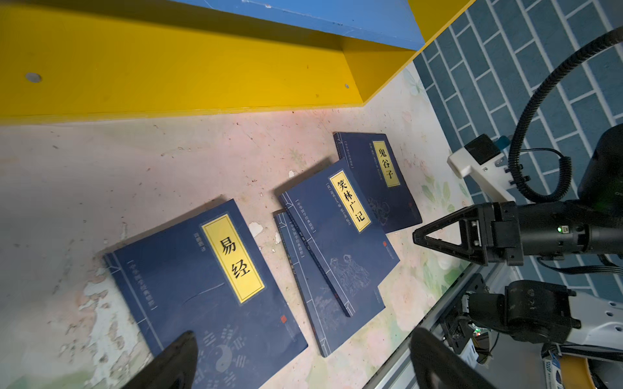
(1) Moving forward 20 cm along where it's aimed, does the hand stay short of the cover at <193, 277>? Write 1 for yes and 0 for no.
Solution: 0
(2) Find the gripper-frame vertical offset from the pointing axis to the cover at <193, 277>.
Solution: down by 7.2 cm
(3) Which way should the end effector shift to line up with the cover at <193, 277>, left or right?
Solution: left
